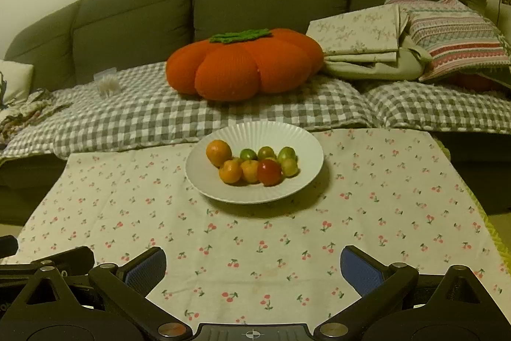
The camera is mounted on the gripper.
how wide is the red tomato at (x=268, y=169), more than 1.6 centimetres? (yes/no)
Yes.

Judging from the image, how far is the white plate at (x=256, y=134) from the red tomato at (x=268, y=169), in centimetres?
I'd say 12.4 centimetres.

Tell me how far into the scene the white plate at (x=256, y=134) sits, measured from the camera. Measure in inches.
That's 19.5 inches.

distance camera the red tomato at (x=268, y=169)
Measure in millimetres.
About 394 millimetres from the camera.

